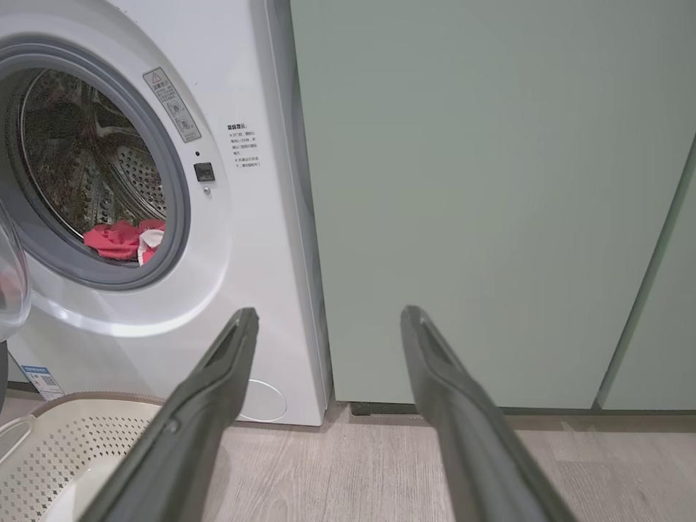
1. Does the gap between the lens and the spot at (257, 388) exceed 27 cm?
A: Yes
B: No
A: Yes
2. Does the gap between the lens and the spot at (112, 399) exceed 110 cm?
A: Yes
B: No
B: No
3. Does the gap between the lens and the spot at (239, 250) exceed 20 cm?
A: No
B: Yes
B: Yes
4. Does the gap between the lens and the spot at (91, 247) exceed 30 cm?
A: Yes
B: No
A: Yes
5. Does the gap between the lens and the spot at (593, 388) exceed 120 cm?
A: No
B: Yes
A: No
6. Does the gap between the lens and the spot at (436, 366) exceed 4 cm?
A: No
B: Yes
B: Yes
